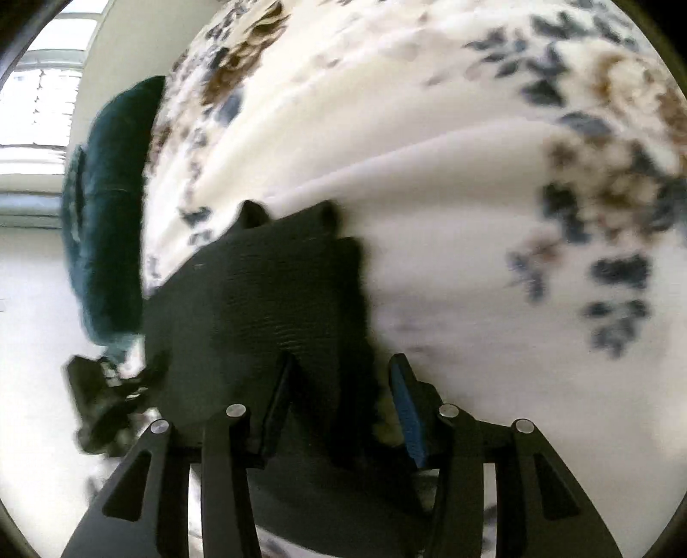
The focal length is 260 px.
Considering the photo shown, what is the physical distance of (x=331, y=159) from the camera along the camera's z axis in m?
0.18

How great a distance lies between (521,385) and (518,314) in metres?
0.04

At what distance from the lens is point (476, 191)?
0.12m

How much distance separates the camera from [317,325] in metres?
0.15

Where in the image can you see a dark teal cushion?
(112, 206)

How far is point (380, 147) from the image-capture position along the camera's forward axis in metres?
0.16

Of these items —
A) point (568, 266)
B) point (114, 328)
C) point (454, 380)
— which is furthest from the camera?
point (114, 328)

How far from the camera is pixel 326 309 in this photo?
0.15 metres

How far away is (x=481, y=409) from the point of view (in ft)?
0.41

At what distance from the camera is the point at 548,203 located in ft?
0.33

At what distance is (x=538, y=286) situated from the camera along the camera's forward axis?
0.11m

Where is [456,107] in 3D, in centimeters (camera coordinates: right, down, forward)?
(7.2, -11.4, 12.4)

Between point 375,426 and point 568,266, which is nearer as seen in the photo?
point 568,266

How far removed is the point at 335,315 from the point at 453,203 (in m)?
0.09

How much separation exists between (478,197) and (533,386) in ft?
0.35

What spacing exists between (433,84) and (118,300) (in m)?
0.60

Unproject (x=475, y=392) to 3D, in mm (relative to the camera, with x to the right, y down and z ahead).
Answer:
(76, 57, 127)
